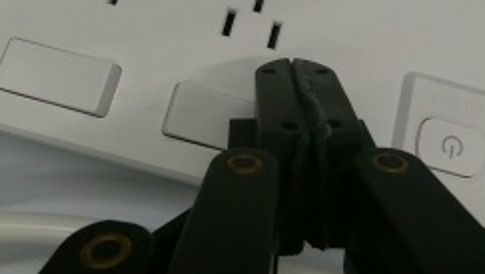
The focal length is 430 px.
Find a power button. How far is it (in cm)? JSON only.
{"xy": [450, 143], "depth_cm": 11.2}
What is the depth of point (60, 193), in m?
0.126
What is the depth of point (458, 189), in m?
0.110
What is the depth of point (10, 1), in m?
0.113
